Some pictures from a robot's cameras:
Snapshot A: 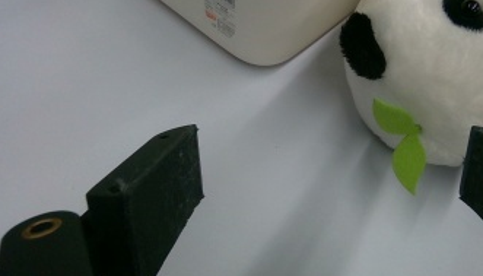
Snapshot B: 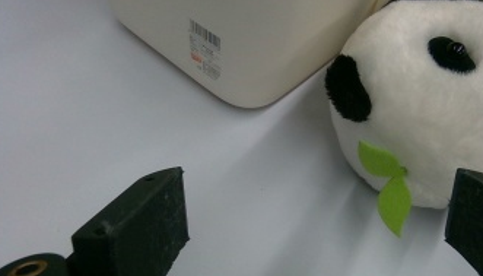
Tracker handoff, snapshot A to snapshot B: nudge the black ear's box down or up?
down
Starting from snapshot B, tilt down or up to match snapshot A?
down
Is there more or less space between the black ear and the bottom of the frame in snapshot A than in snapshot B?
more
